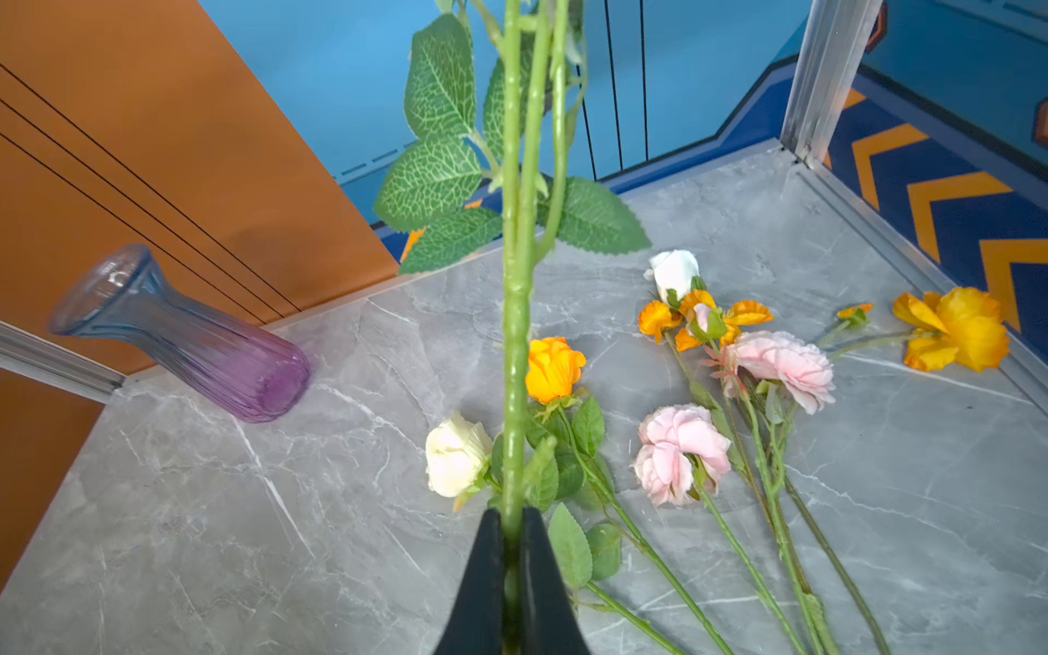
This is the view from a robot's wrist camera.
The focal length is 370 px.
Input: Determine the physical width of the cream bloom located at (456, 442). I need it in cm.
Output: Approx. 5.8 cm
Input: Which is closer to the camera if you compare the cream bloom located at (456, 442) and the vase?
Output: The cream bloom
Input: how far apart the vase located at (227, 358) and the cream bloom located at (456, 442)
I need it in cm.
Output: Approx. 29.8 cm
